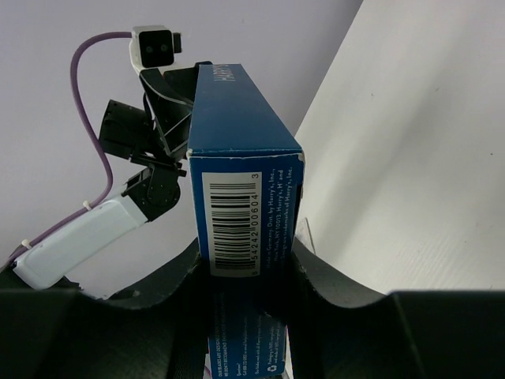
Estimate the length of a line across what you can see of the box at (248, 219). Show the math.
Real span ≈ 3.1 cm
Edge pixels: (197, 225), (296, 214)
Span in pixels = √((296 − 197)² + (225 − 214)²) = 100 px
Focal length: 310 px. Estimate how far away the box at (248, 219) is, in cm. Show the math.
Distance = focal length × real span / span in pixels = 310 × 3.1 / 100 = 9.6 cm
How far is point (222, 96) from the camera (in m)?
0.146
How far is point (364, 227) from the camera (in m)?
0.467
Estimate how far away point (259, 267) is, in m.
0.105
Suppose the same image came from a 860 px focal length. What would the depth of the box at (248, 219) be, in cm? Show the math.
Distance = focal length × real span / span in pixels = 860 × 3.1 / 100 = 26.7 cm
